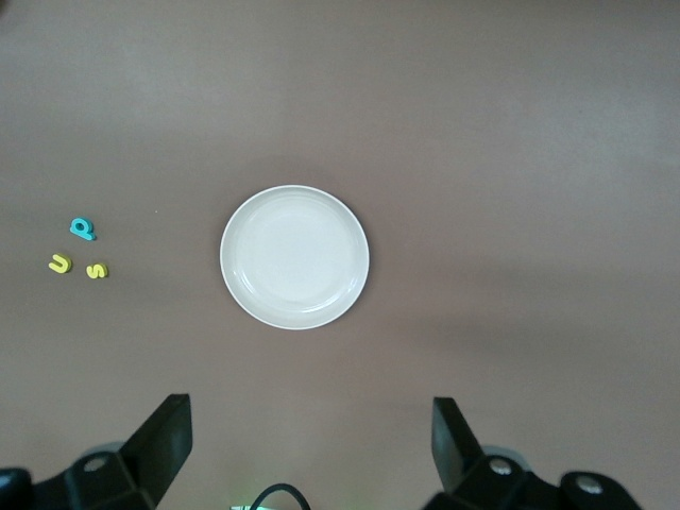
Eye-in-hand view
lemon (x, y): Not in this picture.
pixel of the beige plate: column 295, row 257
